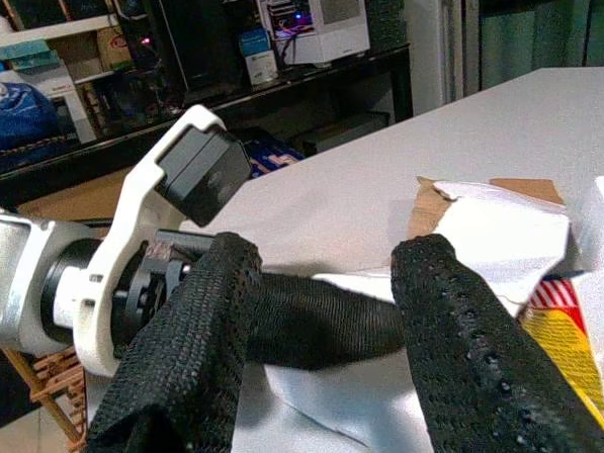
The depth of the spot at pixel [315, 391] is 17 centimeters.
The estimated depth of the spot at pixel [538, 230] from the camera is 21 centimeters.
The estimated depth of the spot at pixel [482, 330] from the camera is 6 centimeters.
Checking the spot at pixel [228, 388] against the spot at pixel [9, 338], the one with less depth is the spot at pixel [228, 388].
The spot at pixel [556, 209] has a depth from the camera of 24 centimeters.
